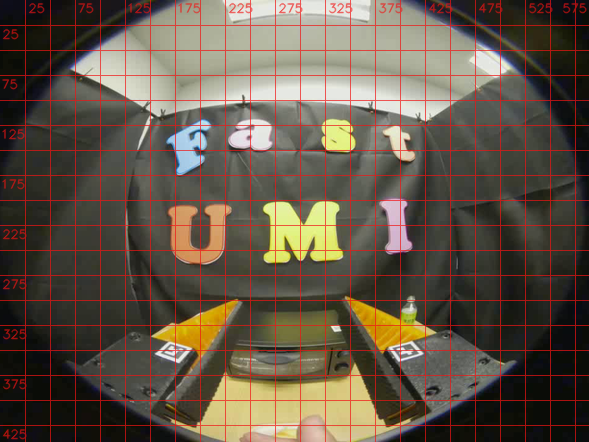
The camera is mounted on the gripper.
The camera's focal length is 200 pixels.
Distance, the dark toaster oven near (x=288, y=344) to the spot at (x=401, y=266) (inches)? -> 29.0 inches
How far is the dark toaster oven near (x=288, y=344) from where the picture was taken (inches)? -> 15.0 inches
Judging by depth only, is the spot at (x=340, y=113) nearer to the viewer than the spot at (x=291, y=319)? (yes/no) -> No
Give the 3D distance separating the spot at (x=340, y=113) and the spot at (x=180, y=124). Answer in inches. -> 40.8 inches
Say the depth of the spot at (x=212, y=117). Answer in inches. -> 40.4 inches
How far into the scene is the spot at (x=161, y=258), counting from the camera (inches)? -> 30.6 inches
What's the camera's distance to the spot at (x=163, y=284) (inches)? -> 29.2 inches
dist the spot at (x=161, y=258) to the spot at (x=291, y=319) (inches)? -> 26.7 inches
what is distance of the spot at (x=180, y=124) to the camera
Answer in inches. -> 39.0 inches
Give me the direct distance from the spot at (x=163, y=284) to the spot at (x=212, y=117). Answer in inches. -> 44.2 inches
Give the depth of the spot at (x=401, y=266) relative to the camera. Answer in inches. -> 34.3 inches
